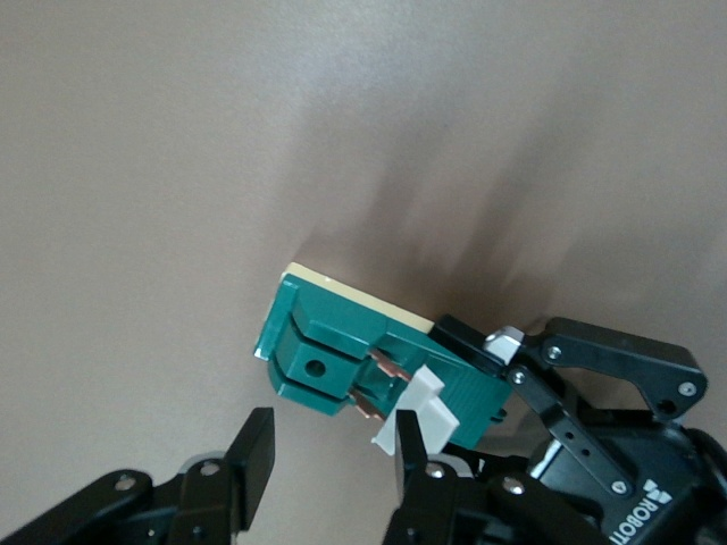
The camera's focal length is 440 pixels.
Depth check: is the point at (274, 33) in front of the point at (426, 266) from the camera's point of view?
yes

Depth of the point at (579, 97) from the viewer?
7.3in

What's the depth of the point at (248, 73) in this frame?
7.5in

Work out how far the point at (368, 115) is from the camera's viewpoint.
7.6in

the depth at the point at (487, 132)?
7.6in

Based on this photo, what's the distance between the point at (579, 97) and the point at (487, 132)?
1.6in

